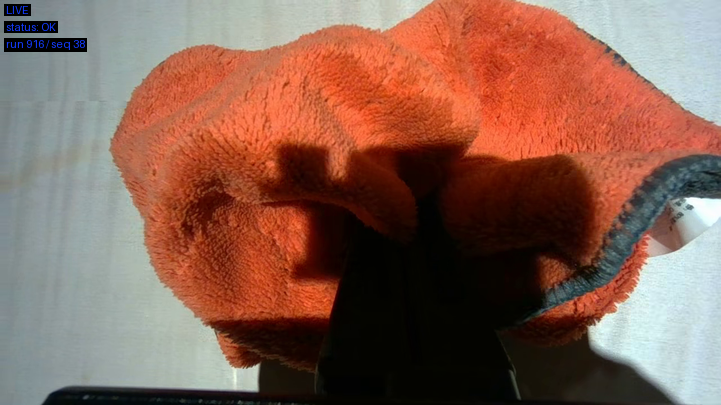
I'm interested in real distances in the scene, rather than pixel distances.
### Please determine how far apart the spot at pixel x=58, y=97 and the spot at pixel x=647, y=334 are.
about 0.250 m

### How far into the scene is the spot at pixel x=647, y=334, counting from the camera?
about 0.131 m

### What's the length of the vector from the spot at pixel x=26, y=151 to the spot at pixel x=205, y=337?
about 0.113 m

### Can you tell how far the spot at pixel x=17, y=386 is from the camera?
about 0.163 m

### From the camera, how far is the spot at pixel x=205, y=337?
about 0.147 m

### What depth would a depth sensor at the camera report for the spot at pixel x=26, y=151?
about 0.158 m

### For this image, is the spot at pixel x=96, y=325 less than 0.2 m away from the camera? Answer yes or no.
yes

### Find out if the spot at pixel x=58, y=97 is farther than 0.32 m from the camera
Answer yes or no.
no

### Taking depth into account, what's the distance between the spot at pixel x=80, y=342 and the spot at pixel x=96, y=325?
about 0.011 m

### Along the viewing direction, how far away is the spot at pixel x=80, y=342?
about 0.156 m

